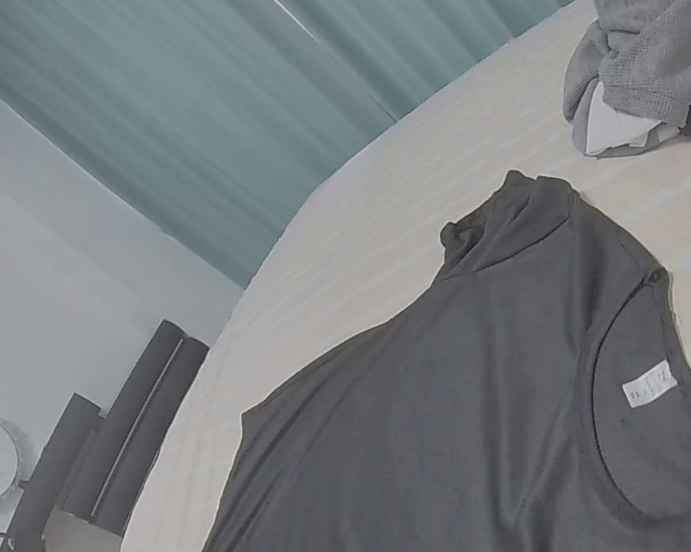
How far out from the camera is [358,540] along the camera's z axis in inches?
12.41

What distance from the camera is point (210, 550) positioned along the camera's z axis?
500 millimetres

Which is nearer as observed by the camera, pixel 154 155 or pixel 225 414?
pixel 225 414

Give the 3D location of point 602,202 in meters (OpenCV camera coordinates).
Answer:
(0.226, -0.074, 0.347)

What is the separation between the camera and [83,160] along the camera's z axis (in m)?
2.525

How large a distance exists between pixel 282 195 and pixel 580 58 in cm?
199.8

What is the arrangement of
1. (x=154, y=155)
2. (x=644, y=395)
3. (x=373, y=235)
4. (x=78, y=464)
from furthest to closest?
(x=154, y=155), (x=78, y=464), (x=373, y=235), (x=644, y=395)

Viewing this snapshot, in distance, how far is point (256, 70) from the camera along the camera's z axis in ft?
6.160

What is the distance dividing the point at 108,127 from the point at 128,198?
0.477 m

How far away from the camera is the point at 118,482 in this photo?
2.033 meters

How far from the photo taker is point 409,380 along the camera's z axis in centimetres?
39.7

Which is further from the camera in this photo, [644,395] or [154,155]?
[154,155]

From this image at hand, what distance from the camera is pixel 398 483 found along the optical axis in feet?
1.060

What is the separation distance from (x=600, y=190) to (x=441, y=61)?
1436 mm

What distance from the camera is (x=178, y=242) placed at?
2.823 meters

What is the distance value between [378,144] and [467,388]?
1333 mm

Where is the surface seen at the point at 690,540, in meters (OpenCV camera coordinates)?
(0.148, 0.114, 0.126)

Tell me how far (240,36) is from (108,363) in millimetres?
1785

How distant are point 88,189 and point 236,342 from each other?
2065mm

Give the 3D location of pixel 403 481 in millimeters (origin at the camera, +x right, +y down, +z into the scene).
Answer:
(41, 163, 319)

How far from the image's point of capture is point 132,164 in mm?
2468

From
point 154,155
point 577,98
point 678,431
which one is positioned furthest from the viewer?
point 154,155

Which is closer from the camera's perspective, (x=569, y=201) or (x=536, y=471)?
(x=536, y=471)
